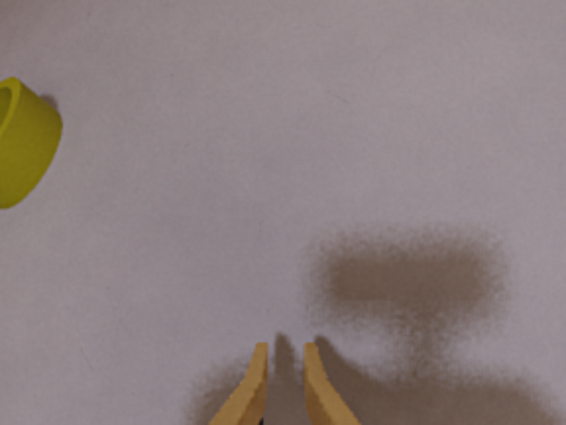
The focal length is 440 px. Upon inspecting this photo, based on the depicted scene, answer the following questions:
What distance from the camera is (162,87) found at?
0.28 m

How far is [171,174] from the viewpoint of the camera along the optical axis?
24.4 cm

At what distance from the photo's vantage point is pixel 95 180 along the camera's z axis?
0.27m

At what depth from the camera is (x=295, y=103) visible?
0.23 m

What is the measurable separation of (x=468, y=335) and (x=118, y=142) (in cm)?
23.6

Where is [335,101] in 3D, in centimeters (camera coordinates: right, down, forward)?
(2.7, -5.8, 22.3)

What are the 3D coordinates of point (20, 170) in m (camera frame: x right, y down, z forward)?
(-0.190, -0.032, 0.280)

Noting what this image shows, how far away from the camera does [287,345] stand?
0.587ft

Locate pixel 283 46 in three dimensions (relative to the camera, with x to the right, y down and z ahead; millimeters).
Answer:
(1, -101, 255)

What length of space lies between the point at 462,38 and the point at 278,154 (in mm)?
119

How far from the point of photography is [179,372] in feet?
0.63

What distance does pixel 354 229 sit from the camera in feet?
0.62

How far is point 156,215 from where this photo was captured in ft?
0.77

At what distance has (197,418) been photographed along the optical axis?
17.9cm
